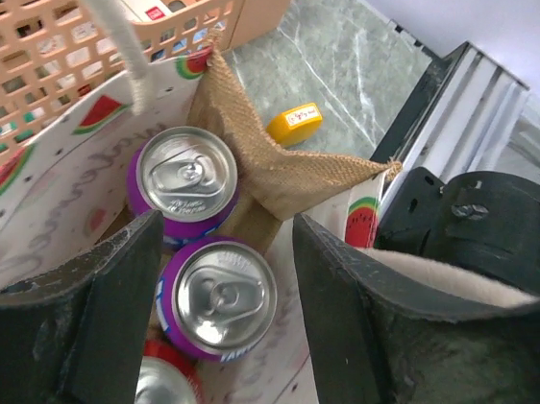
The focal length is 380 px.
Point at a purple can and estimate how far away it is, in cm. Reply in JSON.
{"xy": [182, 174], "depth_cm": 20.1}
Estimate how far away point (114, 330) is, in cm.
9.1
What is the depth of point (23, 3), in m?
0.178
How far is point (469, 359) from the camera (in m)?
0.045
